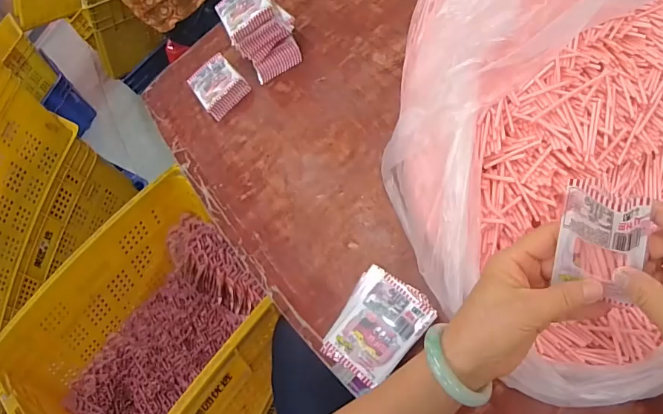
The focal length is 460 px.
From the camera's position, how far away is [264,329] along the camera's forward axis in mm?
689

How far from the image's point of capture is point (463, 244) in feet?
1.264

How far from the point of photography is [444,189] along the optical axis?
39.9cm

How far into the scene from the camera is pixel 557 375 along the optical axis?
33.9 centimetres

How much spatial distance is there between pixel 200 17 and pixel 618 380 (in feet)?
3.783

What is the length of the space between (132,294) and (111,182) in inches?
14.66

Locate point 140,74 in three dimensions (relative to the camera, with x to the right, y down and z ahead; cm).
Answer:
(-74.3, -46.2, 154.5)

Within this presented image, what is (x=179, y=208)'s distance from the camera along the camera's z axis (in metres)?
0.947

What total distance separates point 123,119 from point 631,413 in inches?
88.17

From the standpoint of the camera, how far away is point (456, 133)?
39.8 cm

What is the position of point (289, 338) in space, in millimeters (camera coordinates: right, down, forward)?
(-63, 174, 594)

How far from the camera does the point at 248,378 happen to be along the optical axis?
69.1 cm

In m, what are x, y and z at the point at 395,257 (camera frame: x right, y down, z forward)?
(0.068, 0.055, 0.486)

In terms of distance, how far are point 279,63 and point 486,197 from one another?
390 millimetres

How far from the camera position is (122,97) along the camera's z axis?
213.9 centimetres

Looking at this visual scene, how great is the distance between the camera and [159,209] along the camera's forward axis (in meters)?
0.902

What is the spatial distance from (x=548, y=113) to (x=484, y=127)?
6.6 cm
